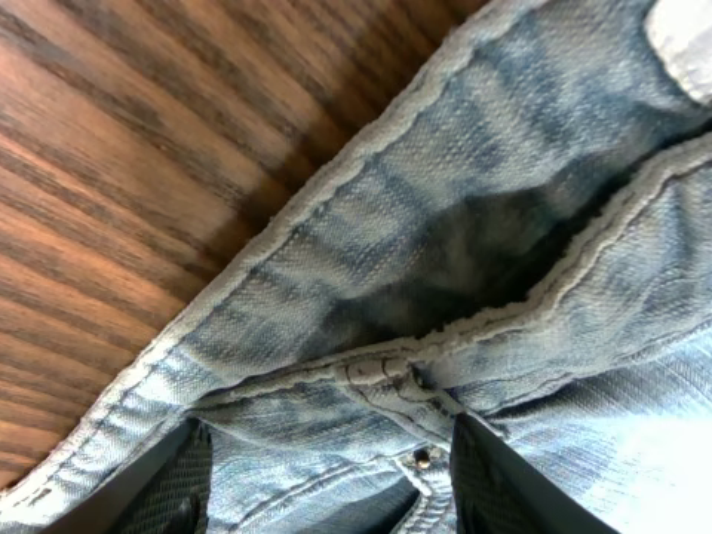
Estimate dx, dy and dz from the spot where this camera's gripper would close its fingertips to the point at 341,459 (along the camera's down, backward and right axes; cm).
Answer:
(1.0, -1.4, 0.2)

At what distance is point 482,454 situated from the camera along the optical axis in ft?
0.25

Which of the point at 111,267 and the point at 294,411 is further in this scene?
the point at 294,411

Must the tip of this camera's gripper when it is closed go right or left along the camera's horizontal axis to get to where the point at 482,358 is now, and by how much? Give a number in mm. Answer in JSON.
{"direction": "right", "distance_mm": 28}

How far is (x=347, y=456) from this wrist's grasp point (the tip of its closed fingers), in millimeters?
16

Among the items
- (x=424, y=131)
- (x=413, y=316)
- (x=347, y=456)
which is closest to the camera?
(x=424, y=131)

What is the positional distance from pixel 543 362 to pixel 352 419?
0.126 feet

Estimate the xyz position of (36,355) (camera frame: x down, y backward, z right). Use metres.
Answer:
(0.015, -0.076, -0.053)

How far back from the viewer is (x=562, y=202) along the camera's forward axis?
0.239 feet

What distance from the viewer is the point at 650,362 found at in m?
0.10

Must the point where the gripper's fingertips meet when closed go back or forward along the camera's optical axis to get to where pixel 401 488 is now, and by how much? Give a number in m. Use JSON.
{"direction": "forward", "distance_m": 0.031}

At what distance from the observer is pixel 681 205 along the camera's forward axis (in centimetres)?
7.2

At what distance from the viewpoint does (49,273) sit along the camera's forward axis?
0.217ft

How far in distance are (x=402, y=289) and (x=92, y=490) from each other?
0.09 meters

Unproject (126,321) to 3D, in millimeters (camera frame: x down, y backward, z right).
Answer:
(9, -76, -37)

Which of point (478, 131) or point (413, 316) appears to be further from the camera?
point (413, 316)

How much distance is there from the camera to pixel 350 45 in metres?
0.06

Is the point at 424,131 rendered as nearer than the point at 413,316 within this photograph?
Yes

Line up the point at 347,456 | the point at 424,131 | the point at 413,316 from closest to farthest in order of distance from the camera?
the point at 424,131, the point at 413,316, the point at 347,456

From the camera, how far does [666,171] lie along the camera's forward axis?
6.9 cm

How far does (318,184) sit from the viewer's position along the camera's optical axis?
64 mm

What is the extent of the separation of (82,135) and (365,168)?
3.4 cm

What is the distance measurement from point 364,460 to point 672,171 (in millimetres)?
83

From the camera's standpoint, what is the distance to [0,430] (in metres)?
0.09

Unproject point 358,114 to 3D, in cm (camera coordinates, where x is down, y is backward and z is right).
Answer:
(-1.9, -6.1, 0.0)
